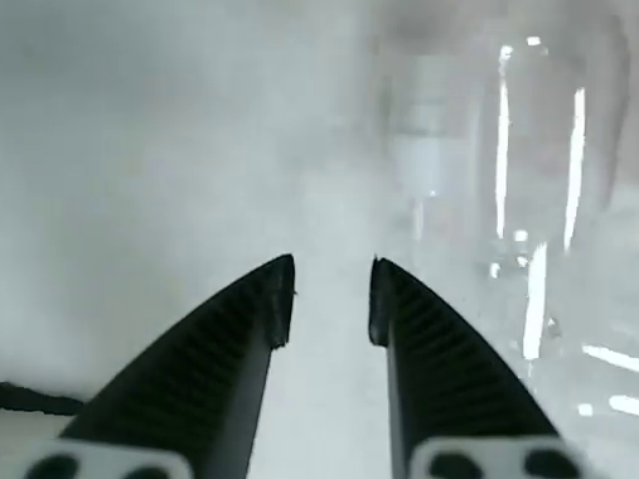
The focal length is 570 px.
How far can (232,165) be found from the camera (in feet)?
0.595

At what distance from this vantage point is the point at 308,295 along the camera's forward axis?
0.200 metres

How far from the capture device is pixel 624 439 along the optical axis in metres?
0.224

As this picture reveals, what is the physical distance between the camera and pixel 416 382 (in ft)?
0.312

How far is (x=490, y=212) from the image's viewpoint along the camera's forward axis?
0.185 m

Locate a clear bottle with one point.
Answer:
[541,167]

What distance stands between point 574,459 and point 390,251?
118mm

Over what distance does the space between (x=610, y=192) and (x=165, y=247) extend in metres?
0.148

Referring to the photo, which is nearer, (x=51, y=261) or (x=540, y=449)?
(x=540, y=449)

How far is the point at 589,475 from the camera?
0.075 meters

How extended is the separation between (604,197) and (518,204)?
0.091 ft

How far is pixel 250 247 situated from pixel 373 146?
5.4cm

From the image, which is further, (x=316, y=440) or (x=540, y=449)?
(x=316, y=440)

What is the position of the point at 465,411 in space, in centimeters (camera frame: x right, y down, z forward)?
(2.3, 2.7, 8.8)

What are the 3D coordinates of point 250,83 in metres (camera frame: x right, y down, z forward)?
(-0.021, -0.047, 0.170)

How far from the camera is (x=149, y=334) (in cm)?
20.9

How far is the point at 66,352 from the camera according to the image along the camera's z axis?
0.213m
